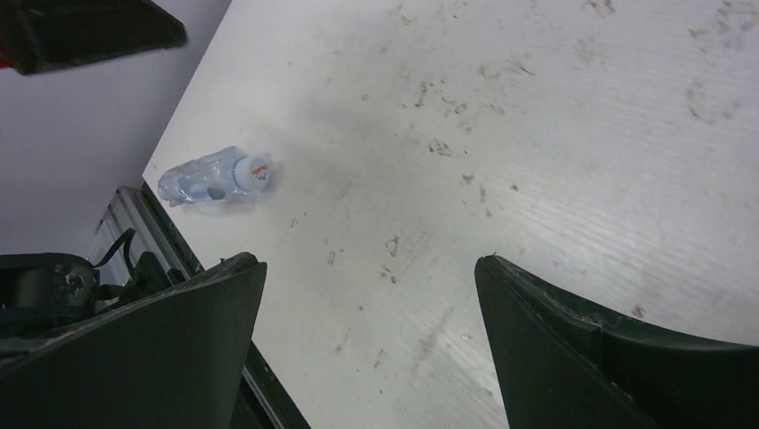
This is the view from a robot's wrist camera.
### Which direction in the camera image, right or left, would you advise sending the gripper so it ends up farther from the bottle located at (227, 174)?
right

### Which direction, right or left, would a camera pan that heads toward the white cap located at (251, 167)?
left

